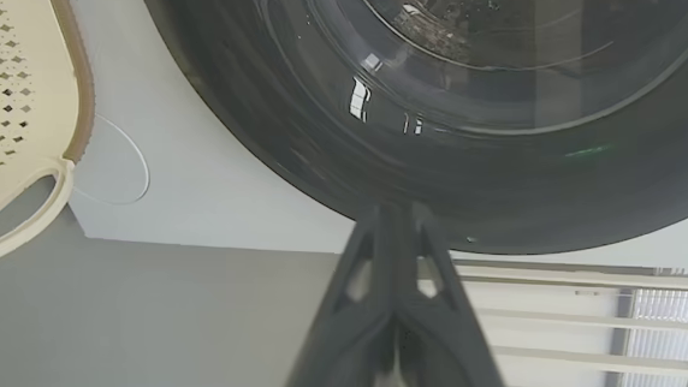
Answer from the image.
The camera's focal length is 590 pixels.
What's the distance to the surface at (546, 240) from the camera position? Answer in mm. 432 millimetres.
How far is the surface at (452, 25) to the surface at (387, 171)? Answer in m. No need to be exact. 0.12 metres.
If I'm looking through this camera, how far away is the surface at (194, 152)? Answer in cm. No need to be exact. 51 centimetres.
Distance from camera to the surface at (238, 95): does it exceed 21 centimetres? Yes.
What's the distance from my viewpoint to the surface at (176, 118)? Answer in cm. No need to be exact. 49 centimetres.
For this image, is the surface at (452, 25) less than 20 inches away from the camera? Yes.
